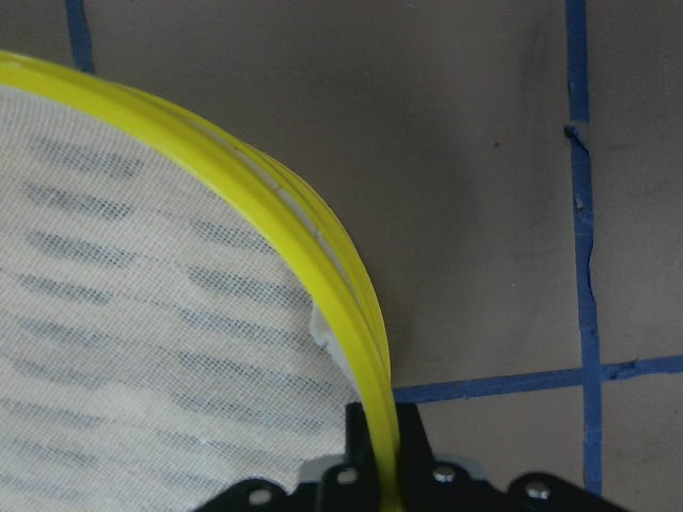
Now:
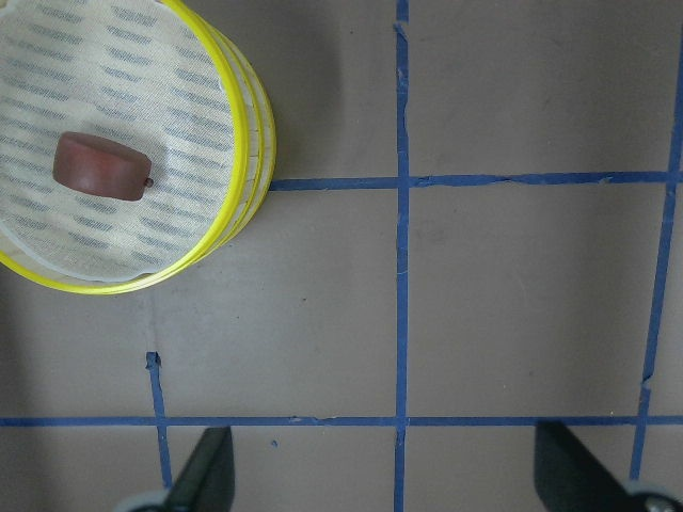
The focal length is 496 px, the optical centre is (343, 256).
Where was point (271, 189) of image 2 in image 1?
hidden
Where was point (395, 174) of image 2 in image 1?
[577, 363]
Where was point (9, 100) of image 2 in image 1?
out of view
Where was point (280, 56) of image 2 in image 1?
[379, 189]
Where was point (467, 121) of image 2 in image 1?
out of view
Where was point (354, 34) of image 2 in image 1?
[502, 147]
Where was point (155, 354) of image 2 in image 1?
out of view
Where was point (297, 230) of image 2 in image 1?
hidden
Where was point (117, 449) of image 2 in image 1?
out of view
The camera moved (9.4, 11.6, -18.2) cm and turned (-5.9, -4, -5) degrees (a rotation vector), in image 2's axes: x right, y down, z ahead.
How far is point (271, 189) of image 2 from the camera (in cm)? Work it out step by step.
In image 1: hidden, so can't triangulate
Depth by eye ≈ 45.3 cm
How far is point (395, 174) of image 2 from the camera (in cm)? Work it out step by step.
In image 1: (577, 363)
Lens distortion: small
Corrected for the turn = (577, 363) rotated by (5.9, 4, 5) degrees = (607, 335)
Disparity in x = 607 - 395 = 212 px
Pixels from centre = 607 - 343 = 264 px
Depth = (focal length · move right - pixels from centre · move ahead) / disparity = (496 · 9.4 - 264 · (-18.2)) / 212 = (4662.4 - (-4804.8)) / 212 = 9467.2 / 212 = 44.7 cm
